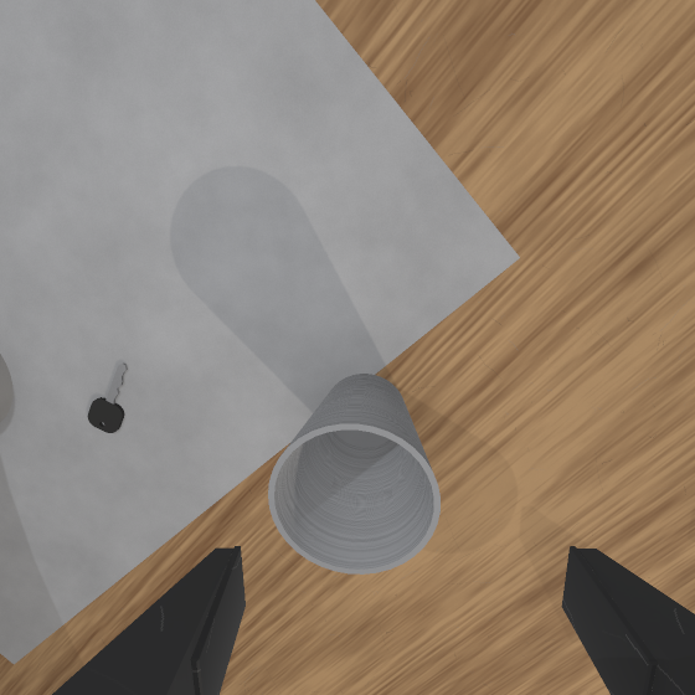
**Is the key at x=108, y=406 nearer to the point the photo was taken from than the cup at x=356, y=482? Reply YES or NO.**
NO

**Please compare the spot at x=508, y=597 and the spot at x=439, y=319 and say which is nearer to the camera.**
The spot at x=439, y=319

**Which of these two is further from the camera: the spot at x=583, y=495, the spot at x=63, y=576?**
The spot at x=63, y=576

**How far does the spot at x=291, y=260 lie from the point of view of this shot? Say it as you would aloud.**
Twenty-eight centimetres

